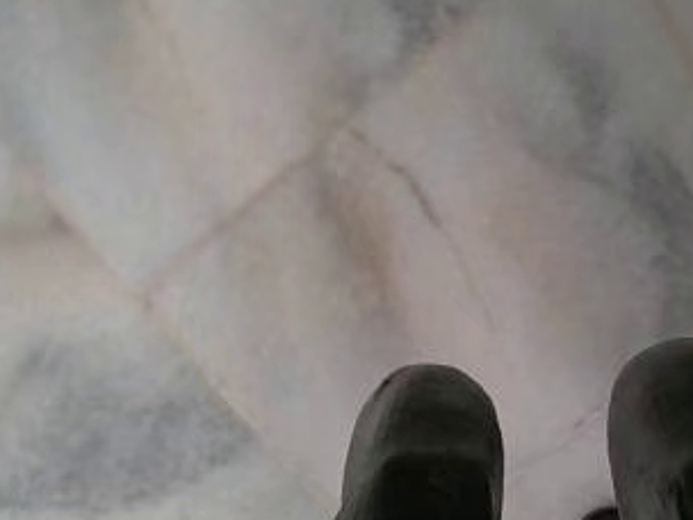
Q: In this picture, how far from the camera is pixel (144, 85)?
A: roughly 73.4 cm
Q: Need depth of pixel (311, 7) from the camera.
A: roughly 71.9 cm
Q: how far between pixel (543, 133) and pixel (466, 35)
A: roughly 9.2 cm
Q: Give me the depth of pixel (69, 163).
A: roughly 73.6 cm
